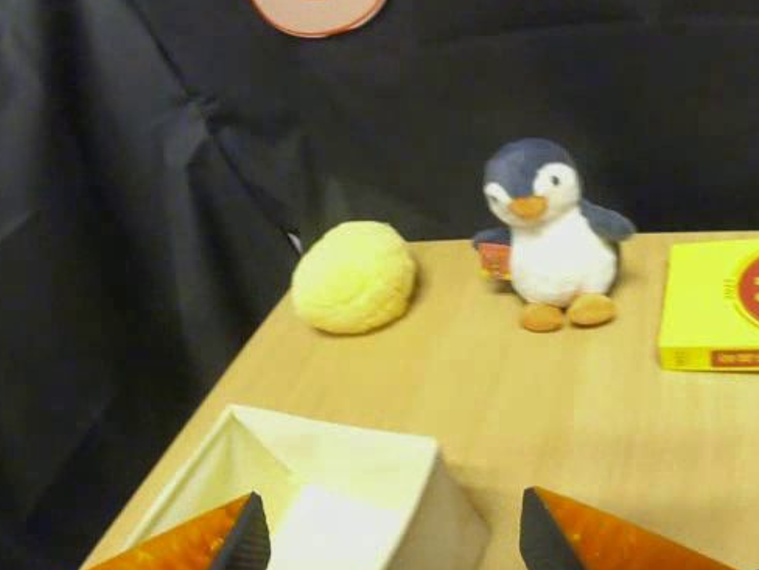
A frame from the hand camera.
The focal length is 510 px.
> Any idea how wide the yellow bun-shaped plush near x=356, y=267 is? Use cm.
I'd say 14.9 cm.
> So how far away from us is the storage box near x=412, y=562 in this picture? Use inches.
The storage box near x=412, y=562 sits about 9.9 in away.
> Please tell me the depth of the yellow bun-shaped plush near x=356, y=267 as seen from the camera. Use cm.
The camera is 59.2 cm from the yellow bun-shaped plush near x=356, y=267.
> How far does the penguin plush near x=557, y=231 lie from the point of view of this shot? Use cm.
Its depth is about 48.8 cm.
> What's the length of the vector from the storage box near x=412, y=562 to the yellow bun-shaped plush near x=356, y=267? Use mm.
Best guess: 404 mm.
